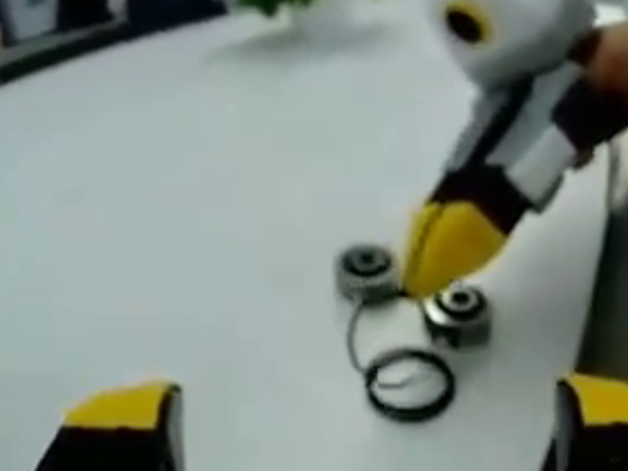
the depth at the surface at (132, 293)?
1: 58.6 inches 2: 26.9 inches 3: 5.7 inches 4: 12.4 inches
4

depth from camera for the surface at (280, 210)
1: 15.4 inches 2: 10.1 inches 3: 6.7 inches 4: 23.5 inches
1

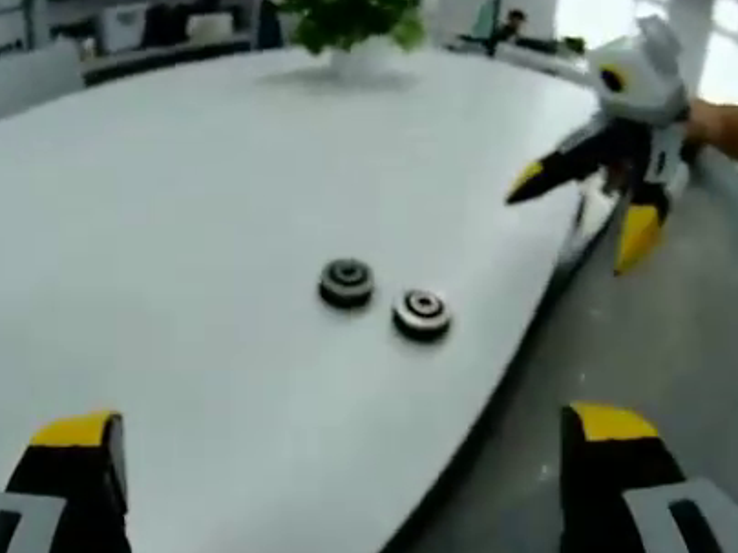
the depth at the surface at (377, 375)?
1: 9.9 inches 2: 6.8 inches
1

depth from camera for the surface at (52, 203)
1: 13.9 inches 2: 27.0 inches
1

